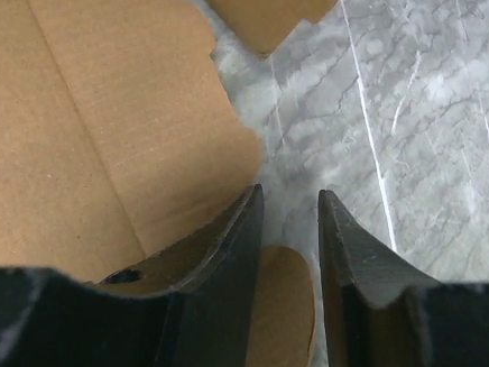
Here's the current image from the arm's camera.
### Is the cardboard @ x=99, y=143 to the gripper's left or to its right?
Left.

